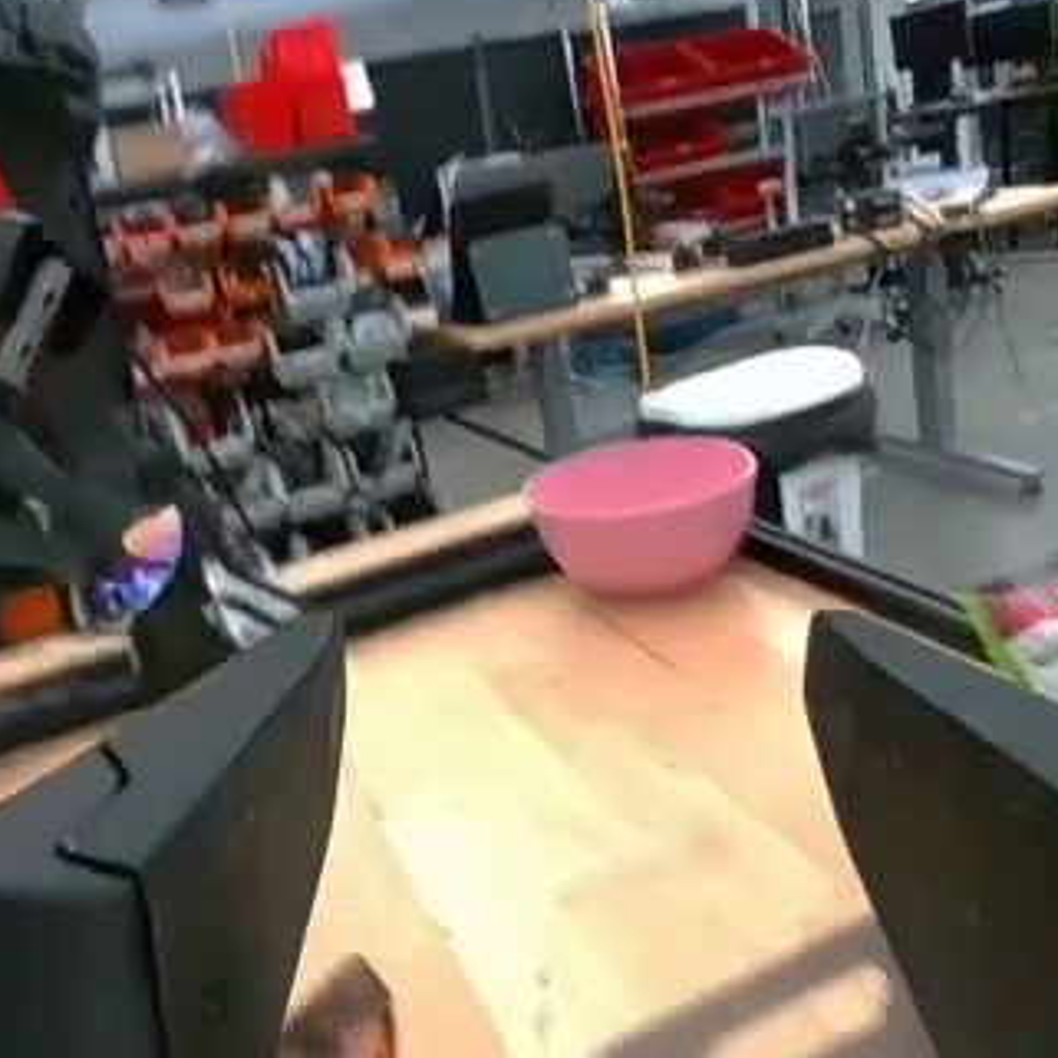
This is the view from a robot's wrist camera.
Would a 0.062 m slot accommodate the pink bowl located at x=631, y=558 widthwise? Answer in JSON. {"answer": false}
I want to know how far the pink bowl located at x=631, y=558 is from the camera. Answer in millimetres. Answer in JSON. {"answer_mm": 655}
